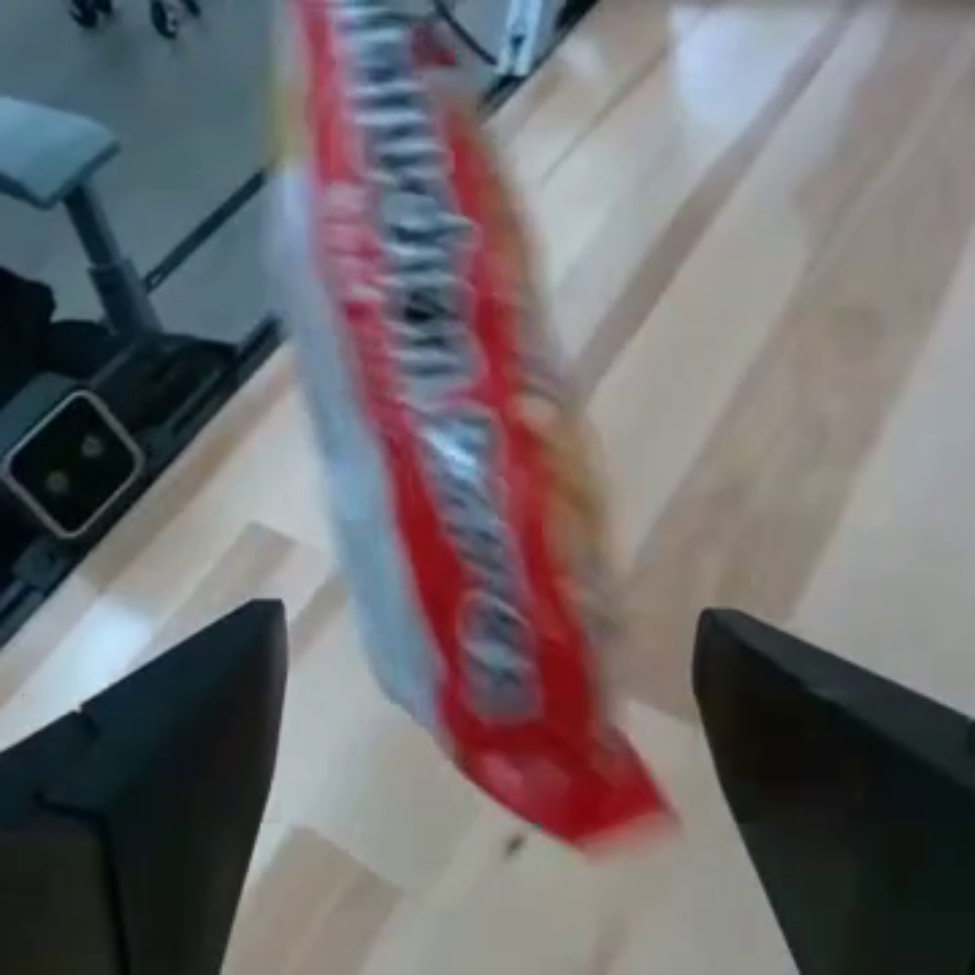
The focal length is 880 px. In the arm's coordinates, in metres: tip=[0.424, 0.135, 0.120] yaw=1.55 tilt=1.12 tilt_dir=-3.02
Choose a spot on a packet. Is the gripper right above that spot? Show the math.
Packet: pixel (450, 431)
Spot straight below the gripper: (496, 641)
Offset right in the image: about 0.000 m
Offset up in the image: about 0.016 m
Image right, in the arm's axes = (cos(yaw), sin(yaw)) = (cos(1.55), sin(1.55)) = (0.021, 1.000)
Image up, in the arm's axes = (-sin(yaw), cos(yaw)) = (-1.000, 0.021)
Move = offset right * image right + offset up * image up = 0.000 * (0.021, 1.000) + 0.016 * (-1.000, 0.021) = (-0.016, 0.000) m
Target = tip + move = (0.424, 0.135) + (-0.016, 0.000) = (0.408, 0.135) m
Length of the move = sqrt((-0.016)^2 + 0.000^2) = 0.016 m
Lined up (within 0.02 m)? 0.016 < 0.02, so yes
